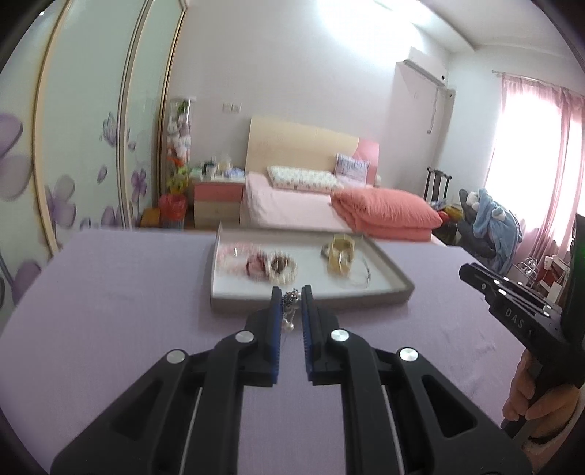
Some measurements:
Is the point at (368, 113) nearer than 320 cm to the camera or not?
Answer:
yep
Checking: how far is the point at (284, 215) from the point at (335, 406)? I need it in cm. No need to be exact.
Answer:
127
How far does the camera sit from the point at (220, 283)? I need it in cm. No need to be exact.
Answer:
33
